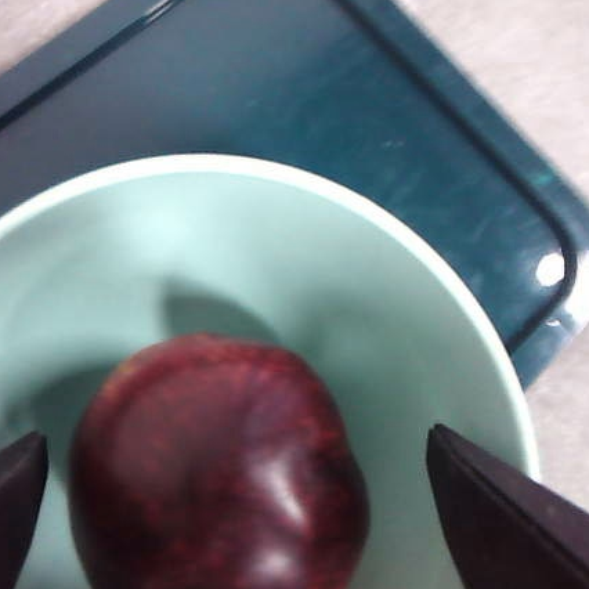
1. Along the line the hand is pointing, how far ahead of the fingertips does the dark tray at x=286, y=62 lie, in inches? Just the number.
4.0
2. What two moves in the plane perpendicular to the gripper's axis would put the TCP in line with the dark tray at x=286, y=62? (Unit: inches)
0.5 right and 2.8 up
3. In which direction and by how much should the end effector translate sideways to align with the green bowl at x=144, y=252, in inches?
0.9 left
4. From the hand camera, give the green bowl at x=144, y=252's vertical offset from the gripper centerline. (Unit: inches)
1.2 up
